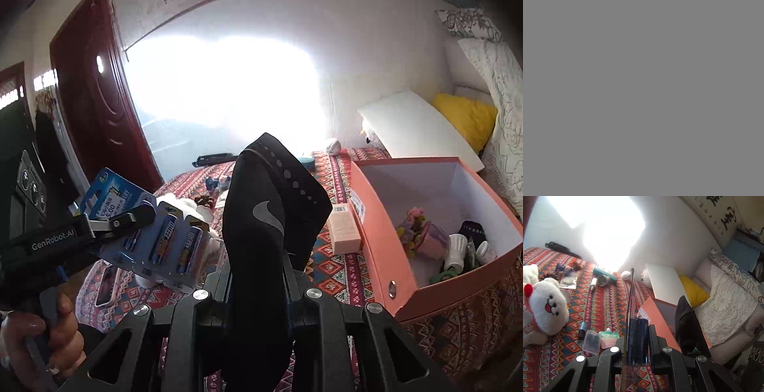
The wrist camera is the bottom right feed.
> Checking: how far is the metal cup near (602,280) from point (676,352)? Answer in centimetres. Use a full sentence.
distance from the metal cup near (602,280) to point (676,352) is roughly 54.1 cm
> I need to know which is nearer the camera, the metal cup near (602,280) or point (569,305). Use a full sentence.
Checking the metal cup near (602,280) against point (569,305), the one with less depth is point (569,305).
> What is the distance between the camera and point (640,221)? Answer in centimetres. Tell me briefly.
Along the camera's viewing axis, point (640,221) is 62.3 cm out.
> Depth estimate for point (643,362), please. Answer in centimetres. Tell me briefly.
The depth at point (643,362) is 7.8 cm.
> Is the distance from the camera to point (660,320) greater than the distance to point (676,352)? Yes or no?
Yes.
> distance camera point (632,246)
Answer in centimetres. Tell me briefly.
The distance between the lens and point (632,246) is 74.7 cm.
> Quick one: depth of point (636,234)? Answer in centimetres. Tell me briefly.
The camera sees point (636,234) at a depth of 68.8 cm.
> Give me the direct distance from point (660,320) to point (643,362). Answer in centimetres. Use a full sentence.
The actual distance between point (660,320) and point (643,362) is close to 29.5 cm.
